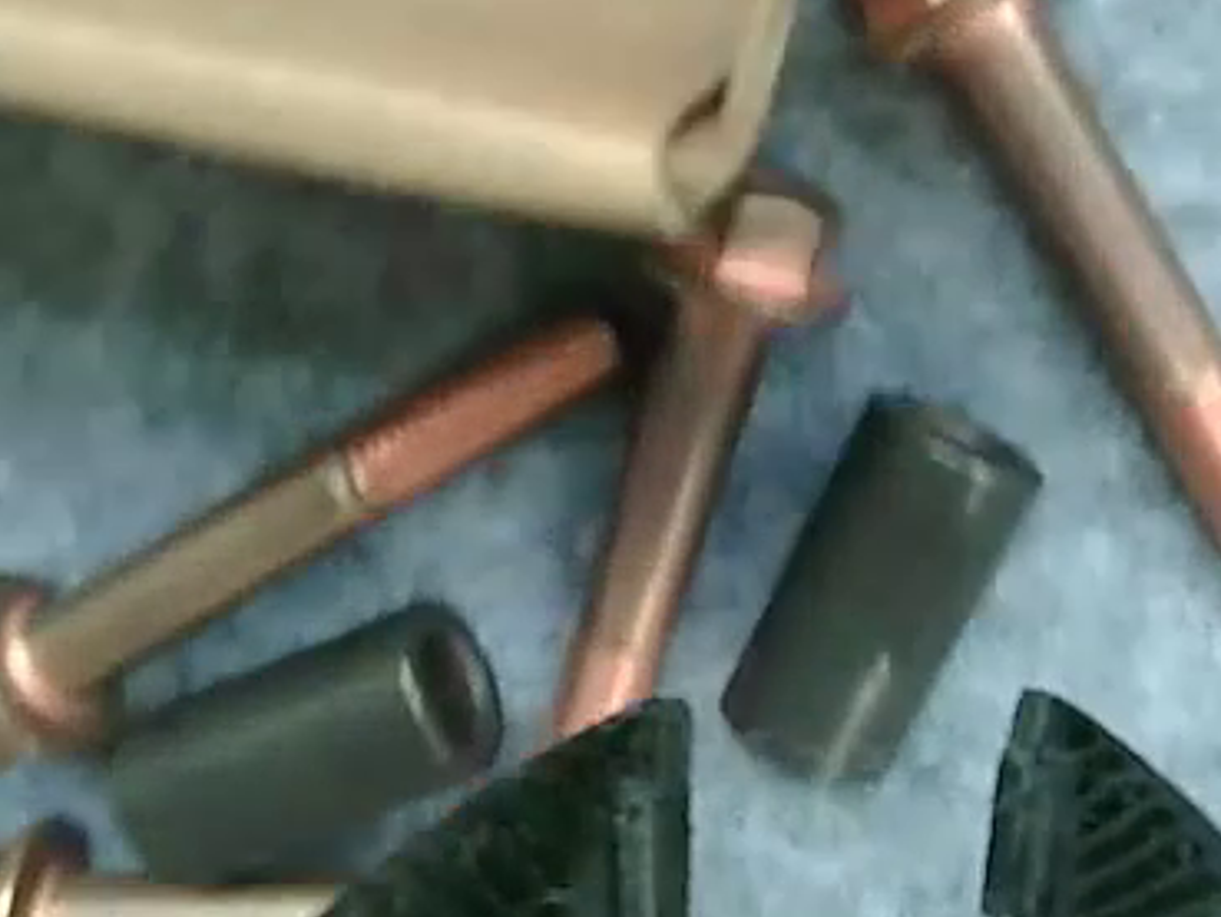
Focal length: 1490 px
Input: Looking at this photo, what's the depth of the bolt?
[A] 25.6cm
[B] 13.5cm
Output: B
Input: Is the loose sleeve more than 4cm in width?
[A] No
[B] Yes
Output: A
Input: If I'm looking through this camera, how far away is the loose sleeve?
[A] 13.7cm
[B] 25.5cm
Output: A
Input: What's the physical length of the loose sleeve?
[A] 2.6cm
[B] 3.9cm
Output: B
